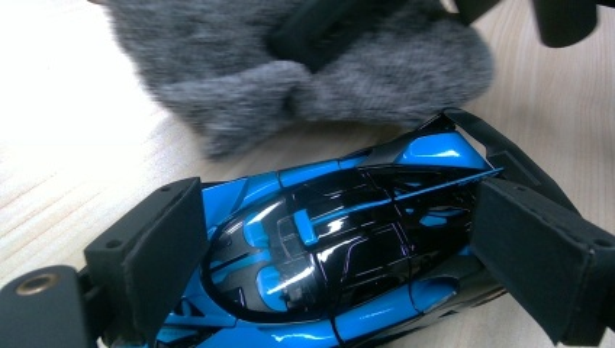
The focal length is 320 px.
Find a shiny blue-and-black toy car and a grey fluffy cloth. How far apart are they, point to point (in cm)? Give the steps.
Shiny blue-and-black toy car: pixel (329, 253), depth ≈ 9.0 cm
Grey fluffy cloth: pixel (412, 68), depth ≈ 12.8 cm
Difference in the image plane ≈ 7.5 cm
Depth difference = 12.8 − 9.0 = 3.8 cm
Total distance = √(difference in the image plane² + depth difference²) = √(7.5² + 3.8²) = 8.4 cm
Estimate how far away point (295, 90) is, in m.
0.126
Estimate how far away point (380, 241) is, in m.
0.092
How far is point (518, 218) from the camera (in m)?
0.071
